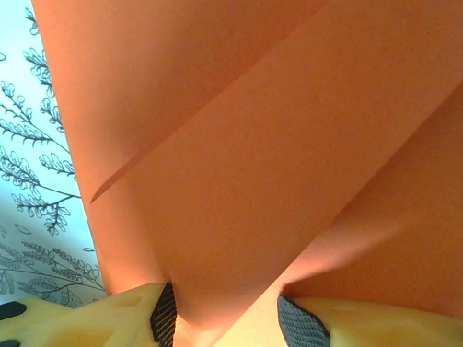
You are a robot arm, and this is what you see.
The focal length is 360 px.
The hand-frame displacement from the fingertips to the paper located at [270, 100] is 0.2 inches right, 2.2 inches up and 0.4 inches back.
